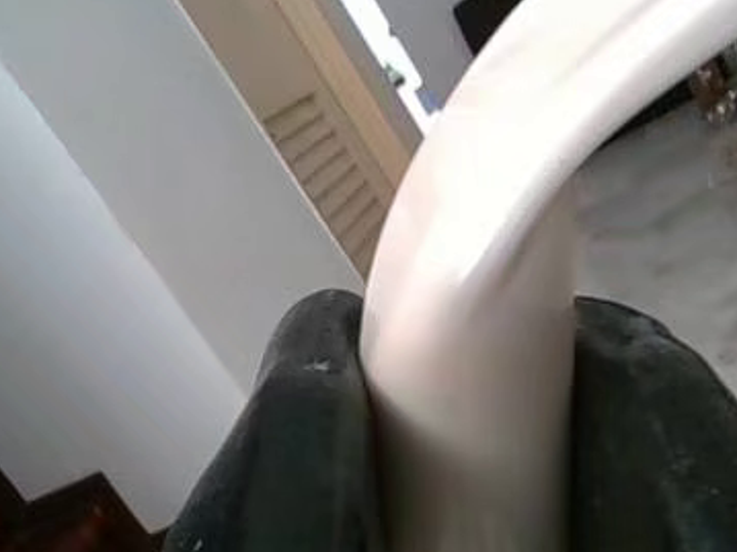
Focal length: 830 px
**Is the point at x=651, y=349 less than 43 millimetres from the camera?
[a] No
[b] Yes**
a

**Camera distance of the point at x=635, y=388?
[a] 40 millimetres
[b] 68 millimetres
[c] 114 millimetres
[d] 24 millimetres**
b

**What's the camera's distance to the point at x=639, y=366?
[a] 70 millimetres
[b] 44 millimetres
[c] 114 millimetres**
a

